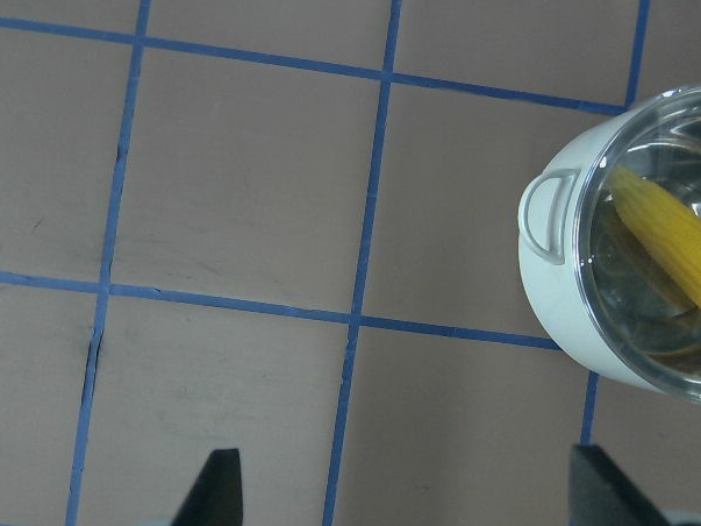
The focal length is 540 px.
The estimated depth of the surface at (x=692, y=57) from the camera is 530 mm.
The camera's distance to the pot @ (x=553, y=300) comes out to 441 mm.
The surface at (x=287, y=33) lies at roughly 521 mm from the camera.
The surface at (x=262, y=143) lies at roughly 520 mm from the camera.
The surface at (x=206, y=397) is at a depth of 514 mm.
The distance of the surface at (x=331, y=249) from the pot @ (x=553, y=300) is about 207 mm.
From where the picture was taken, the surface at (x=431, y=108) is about 524 mm away.
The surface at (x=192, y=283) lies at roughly 516 mm from the camera.
